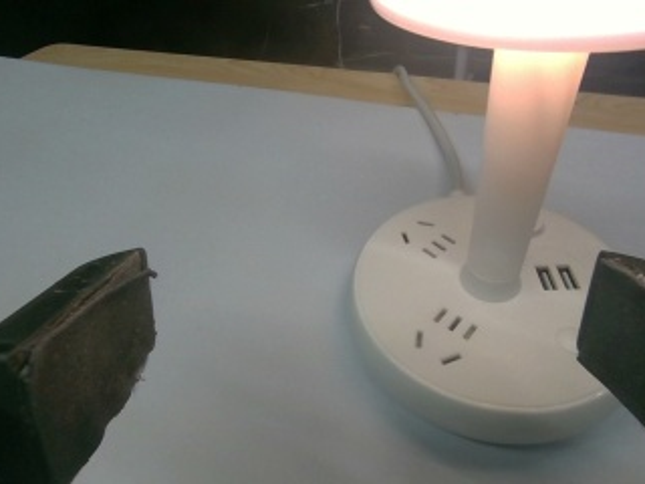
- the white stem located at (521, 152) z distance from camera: 5 inches
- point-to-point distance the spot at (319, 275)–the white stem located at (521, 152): 5 inches
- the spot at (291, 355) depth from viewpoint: 8 inches
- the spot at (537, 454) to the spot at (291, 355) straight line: 4 inches
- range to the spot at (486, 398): 6 inches
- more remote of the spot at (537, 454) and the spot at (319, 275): The spot at (319, 275)
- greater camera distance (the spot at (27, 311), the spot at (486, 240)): The spot at (486, 240)
